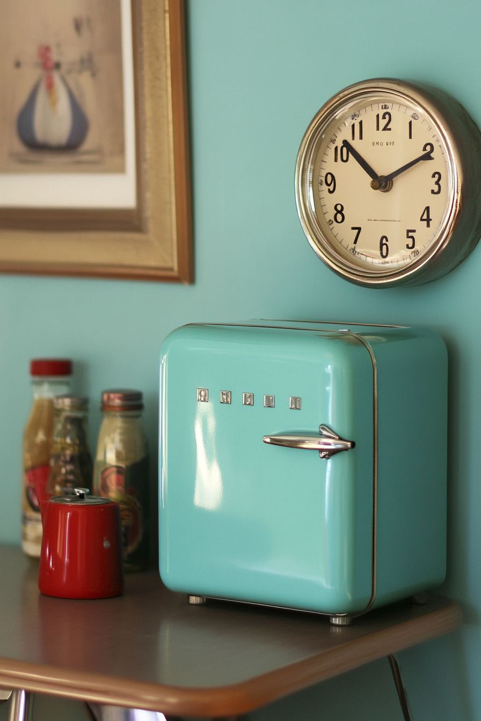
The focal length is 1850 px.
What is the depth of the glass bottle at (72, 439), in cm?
209.1
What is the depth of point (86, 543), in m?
1.912
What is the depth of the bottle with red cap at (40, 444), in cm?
214.9
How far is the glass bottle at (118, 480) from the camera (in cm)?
205.0
